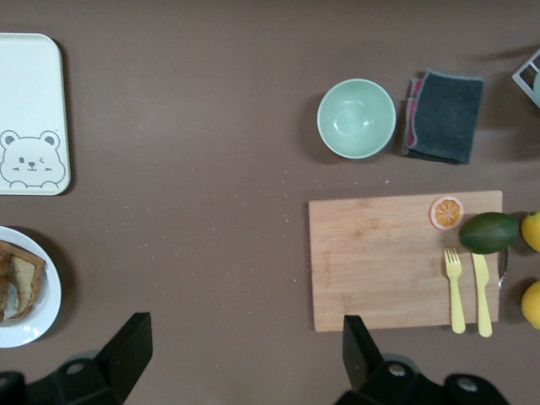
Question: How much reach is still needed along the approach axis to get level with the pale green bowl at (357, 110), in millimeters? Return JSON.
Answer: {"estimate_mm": 387}

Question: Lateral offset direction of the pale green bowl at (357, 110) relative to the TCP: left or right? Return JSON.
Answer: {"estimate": "right"}

